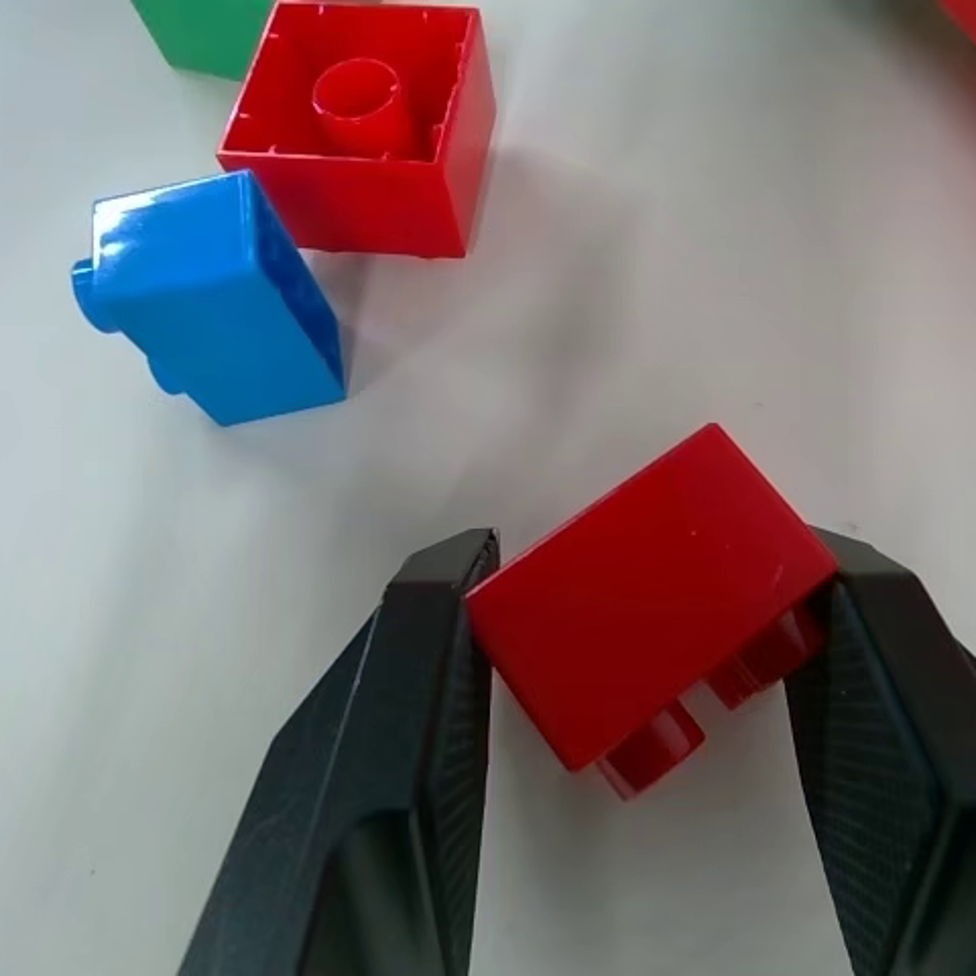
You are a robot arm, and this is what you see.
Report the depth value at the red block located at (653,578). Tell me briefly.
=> The z-distance from the camera to the red block located at (653,578) is 76 mm.
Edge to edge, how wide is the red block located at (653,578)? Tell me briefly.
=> The breadth of the red block located at (653,578) is about 32 mm.
